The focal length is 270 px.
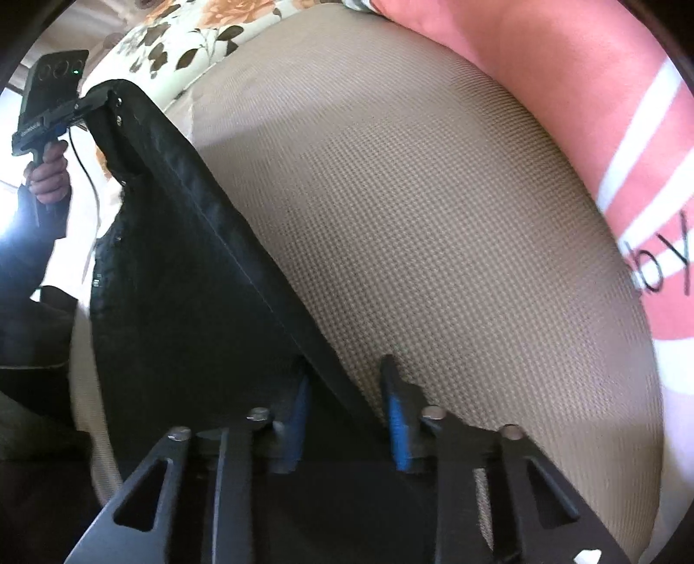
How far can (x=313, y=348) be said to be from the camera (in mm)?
100

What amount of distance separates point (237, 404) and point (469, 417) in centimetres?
11.5

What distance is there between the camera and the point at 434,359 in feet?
0.35

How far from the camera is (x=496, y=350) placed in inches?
3.87

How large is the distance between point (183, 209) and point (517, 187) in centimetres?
20.6

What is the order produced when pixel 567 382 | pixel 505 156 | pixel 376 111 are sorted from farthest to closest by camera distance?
1. pixel 376 111
2. pixel 505 156
3. pixel 567 382

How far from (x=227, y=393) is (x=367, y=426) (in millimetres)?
78

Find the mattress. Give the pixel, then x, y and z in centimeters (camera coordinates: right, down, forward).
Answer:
(412, 217), at (3.1, -3.6, 11.7)

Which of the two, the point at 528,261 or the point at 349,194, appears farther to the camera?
the point at 349,194

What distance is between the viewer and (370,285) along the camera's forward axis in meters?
0.12

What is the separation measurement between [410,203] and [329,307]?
63 mm

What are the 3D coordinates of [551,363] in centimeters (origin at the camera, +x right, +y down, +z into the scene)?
(9.0, 3.0, 8.8)

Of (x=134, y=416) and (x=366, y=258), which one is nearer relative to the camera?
(x=366, y=258)

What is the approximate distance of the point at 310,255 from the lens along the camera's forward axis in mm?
131

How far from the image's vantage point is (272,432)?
2.78 inches

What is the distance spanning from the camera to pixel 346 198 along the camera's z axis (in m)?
0.13

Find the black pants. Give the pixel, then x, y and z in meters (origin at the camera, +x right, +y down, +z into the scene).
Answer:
(182, 269), at (-0.106, -0.017, 0.148)

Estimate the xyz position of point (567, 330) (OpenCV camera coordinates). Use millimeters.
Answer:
(99, 16, 88)

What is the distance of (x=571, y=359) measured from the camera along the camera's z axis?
8.5 cm
